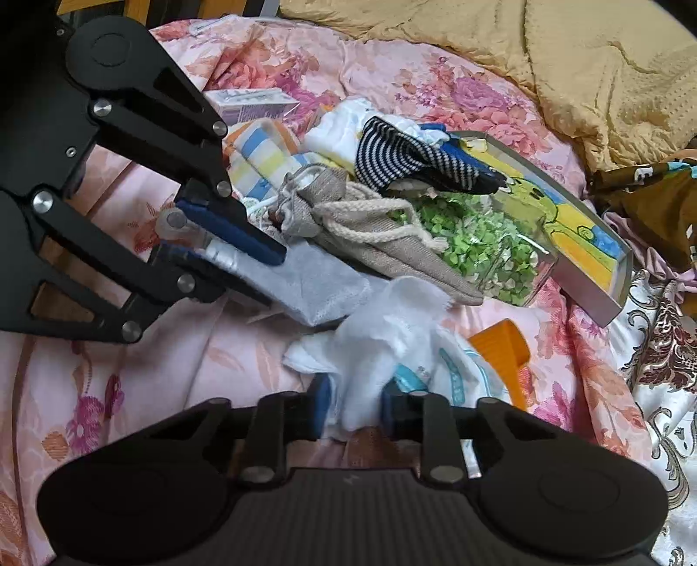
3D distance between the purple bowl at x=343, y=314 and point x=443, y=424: Purple bowl not found.
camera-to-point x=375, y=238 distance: 6.5 inches.
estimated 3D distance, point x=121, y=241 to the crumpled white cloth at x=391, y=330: 6.2 inches.
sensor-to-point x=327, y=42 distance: 17.6 inches.
